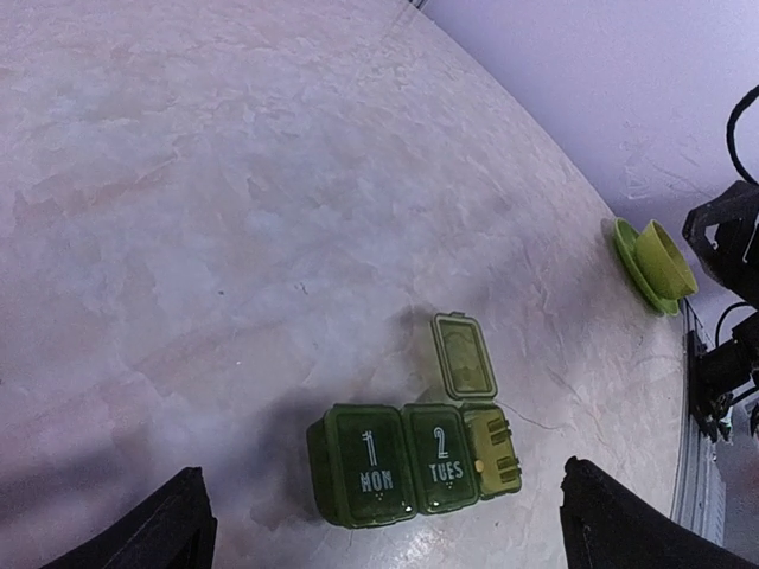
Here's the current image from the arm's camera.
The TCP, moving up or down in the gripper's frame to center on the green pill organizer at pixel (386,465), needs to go 2.0 cm down.
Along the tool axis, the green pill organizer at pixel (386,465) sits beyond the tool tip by 2.5 cm.
